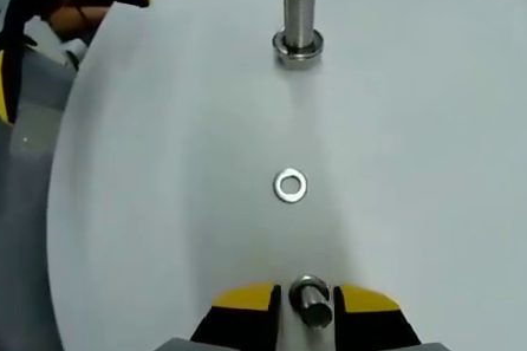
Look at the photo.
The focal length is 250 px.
the small loose washer at [290, 186] grasp width: 0.018m
the large upright bolt at [298, 20] distance from viewpoint: 0.133m
